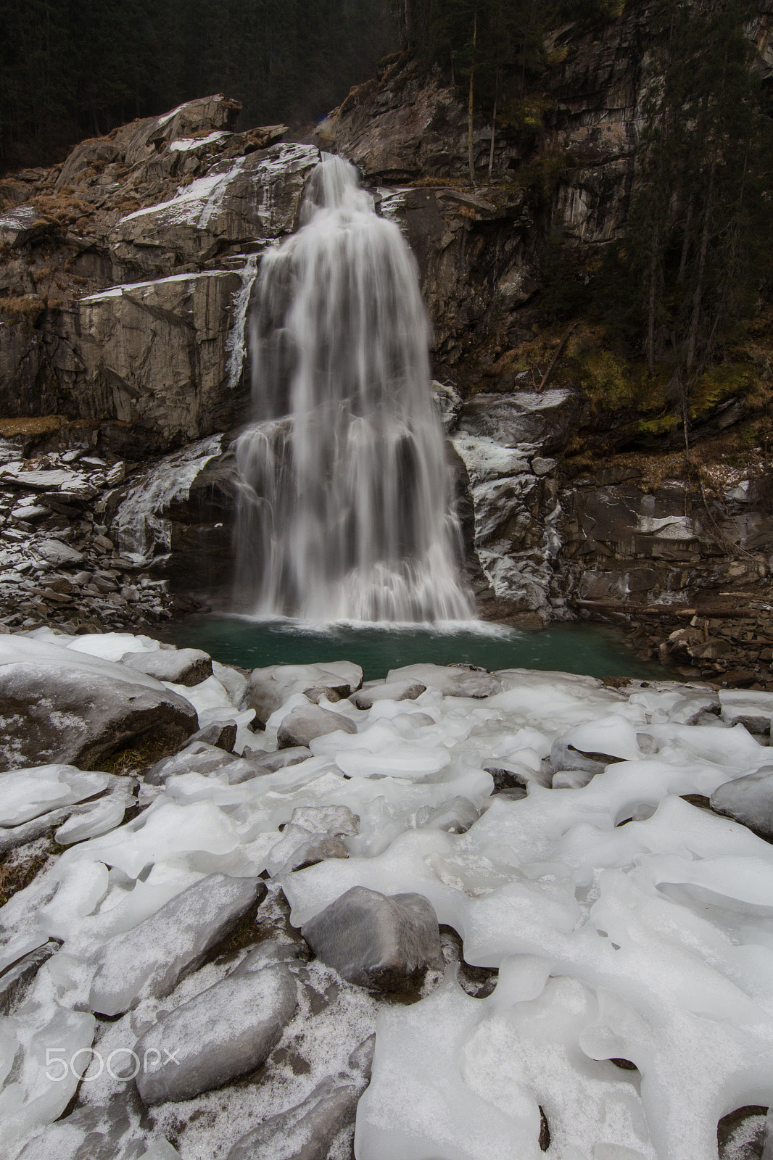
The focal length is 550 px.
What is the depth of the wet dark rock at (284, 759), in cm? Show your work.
Edges: (248, 759), (312, 753)
Physical size ≈ 41.1 cm
Size in pixels = sqrt((312 - 248)^2 + (759 - 753)^2) = 64 px
Distance from the camera = focal length * physical size / size in pixels = 550 * 41.1 / 64 = 353.2 cm
